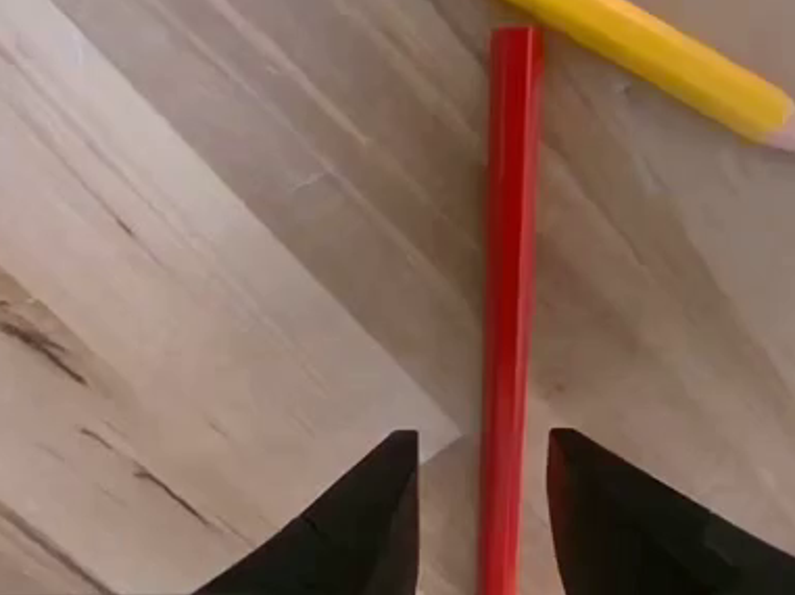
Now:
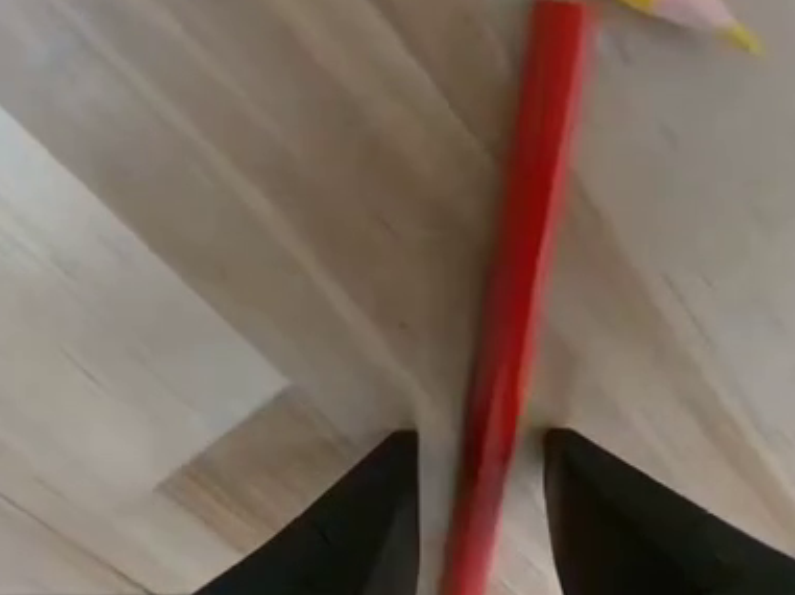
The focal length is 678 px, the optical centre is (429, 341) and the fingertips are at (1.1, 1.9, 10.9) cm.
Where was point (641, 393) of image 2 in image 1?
[765, 449]
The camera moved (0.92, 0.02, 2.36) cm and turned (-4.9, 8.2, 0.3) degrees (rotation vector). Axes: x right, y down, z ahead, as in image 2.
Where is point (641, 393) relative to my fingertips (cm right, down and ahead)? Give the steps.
In image 1: (765, 449)
Lens distortion: small
Without the rotation = (765, 449) rotated by (4.9, -8.2, -0.3) degrees = (649, 384)
Parallax in y = 384 - 393 = -9 px, too small to triangulate
Depth by eye ≈ 10.3 cm
Right of the camera = (x - centre x) × depth / focal length = (641 - 429) × 10.3 / 678 = 3.2 cm
Down from the camera = (y - centre y) × depth / focal length = (393 - 341) × 10.3 / 678 = 0.8 cm
Offset = (right, down, depth) - fingertips = (3.2, 0.8, 10.3) - (1.1, 1.9, 10.9) = (2.1, -1.1, -0.6) cm
Would closing now pinch that exact spot? maybe
